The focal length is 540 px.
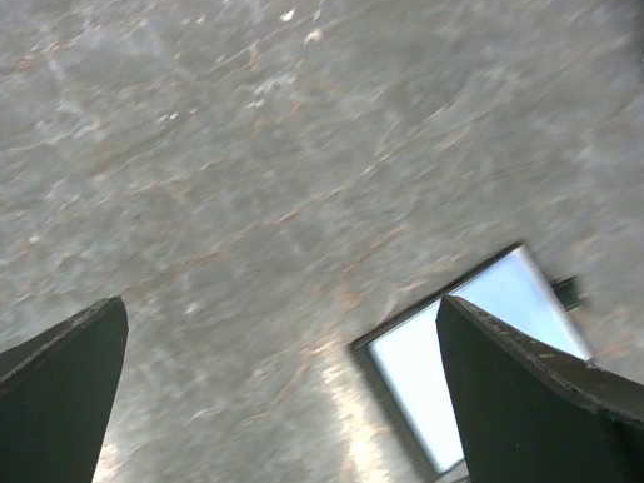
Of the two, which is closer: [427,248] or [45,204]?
[45,204]

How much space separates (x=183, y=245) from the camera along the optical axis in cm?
34.9

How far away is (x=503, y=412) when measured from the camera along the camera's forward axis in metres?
0.11

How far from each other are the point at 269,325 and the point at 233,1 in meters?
0.24

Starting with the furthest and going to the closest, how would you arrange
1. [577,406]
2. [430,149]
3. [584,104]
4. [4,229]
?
[584,104] > [430,149] > [4,229] > [577,406]

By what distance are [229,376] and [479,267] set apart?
7.65 inches

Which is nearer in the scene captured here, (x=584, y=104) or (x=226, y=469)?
(x=226, y=469)

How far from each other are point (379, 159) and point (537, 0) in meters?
0.21

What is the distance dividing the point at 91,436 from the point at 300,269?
0.25m

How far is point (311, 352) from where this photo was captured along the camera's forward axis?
0.36m

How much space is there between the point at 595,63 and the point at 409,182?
20.9 centimetres

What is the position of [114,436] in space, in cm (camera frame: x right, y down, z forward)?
(-12.4, 11.7, 31.6)

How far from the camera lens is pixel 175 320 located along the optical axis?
338mm

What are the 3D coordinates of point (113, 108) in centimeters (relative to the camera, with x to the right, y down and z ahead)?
(-14.0, -8.9, 35.5)

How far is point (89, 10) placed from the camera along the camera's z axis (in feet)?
1.20

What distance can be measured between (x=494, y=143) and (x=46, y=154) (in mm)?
322

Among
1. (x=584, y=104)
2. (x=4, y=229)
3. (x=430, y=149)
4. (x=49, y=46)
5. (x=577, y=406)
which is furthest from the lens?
(x=584, y=104)

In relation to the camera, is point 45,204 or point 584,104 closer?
point 45,204

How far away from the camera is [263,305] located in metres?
0.35

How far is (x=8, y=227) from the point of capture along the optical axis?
323 millimetres

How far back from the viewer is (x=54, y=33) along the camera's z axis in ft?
1.17

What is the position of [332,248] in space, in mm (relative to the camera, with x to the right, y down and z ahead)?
(6, 5, 374)

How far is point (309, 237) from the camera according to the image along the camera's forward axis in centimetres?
37.2
